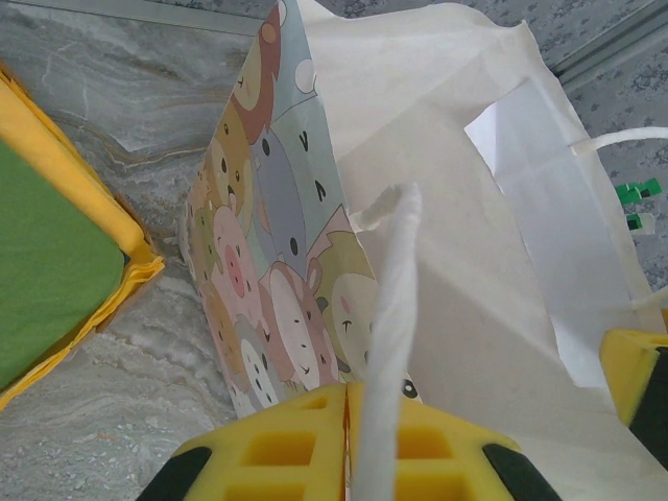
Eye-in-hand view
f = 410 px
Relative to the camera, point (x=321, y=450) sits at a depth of 6cm.
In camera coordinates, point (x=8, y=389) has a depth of 22cm.
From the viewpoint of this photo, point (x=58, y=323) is 25cm away.
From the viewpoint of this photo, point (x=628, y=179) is 64cm away.
